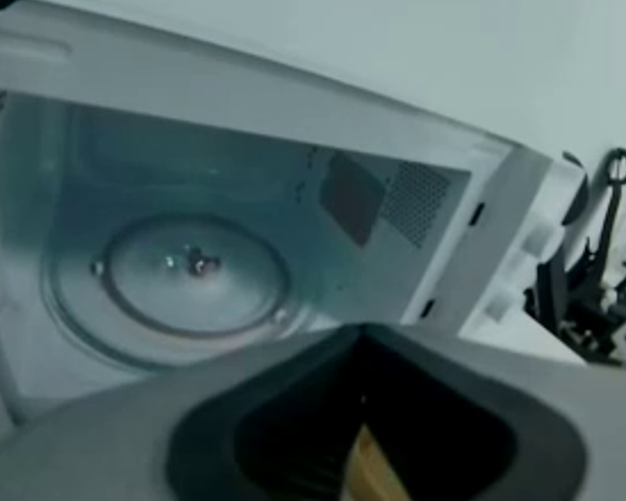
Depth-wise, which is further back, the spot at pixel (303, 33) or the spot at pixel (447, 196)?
the spot at pixel (303, 33)
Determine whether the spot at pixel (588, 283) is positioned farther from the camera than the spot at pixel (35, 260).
yes
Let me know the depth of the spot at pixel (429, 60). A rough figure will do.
545 mm
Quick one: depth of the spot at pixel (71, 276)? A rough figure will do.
263 mm
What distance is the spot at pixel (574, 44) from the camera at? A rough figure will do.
717 mm
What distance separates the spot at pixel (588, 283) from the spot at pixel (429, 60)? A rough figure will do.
1330 mm
